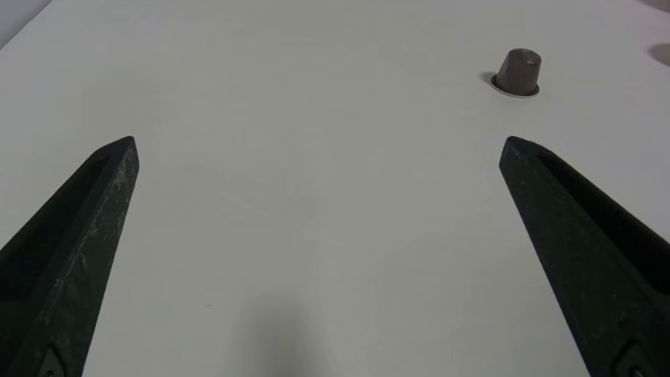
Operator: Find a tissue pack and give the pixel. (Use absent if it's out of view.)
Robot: absent
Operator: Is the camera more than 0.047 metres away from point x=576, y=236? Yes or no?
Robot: yes
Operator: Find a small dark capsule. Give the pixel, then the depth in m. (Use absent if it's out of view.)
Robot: x=517, y=73, 0.390 metres
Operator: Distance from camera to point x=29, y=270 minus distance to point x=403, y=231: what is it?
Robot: -0.210 metres
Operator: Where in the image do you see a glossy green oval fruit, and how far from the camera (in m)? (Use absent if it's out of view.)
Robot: absent
